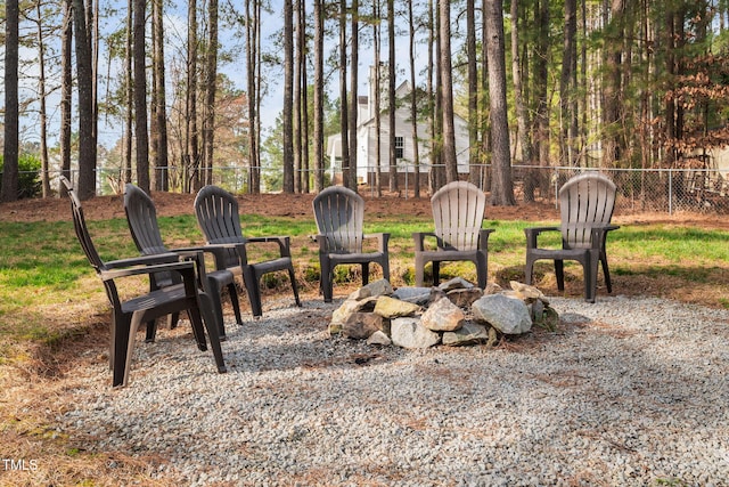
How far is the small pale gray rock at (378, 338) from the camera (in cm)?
397.7
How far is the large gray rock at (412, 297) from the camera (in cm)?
451.2
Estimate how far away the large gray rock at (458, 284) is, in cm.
473.8
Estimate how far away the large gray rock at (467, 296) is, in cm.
449.6
